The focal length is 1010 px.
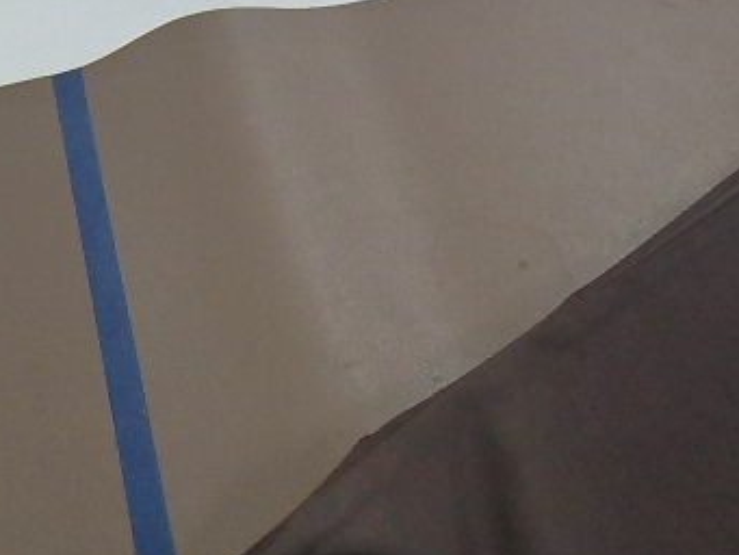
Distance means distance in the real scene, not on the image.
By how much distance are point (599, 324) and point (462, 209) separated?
5.6 cm

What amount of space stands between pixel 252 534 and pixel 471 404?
69 mm

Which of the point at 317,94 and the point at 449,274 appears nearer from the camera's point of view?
the point at 449,274

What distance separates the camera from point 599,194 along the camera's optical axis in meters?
0.312

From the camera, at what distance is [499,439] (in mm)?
272

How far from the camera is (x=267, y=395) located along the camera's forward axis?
11.18 inches

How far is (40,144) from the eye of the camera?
13.06 inches

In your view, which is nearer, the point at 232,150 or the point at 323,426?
the point at 323,426

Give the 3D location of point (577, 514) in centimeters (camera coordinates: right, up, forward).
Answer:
(5.5, -6.3, 26.2)

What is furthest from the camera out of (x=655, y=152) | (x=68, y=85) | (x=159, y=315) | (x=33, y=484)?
(x=68, y=85)

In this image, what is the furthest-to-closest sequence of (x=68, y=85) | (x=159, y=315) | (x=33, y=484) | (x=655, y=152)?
(x=68, y=85) → (x=655, y=152) → (x=159, y=315) → (x=33, y=484)

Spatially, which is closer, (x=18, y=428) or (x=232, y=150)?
(x=18, y=428)

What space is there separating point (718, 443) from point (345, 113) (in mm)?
155

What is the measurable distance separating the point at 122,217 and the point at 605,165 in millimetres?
152

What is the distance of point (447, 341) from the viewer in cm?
29.0

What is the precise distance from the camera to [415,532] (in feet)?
0.846

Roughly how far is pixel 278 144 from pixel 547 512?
0.474ft

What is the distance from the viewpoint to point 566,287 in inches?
11.71

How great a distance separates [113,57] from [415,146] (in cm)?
10.9

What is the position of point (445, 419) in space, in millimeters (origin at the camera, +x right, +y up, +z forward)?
(21, -39, 274)

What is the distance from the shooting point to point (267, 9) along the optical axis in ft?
1.162

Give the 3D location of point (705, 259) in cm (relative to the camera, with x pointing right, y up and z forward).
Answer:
(10.0, 0.5, 29.8)

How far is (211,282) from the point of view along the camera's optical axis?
303mm
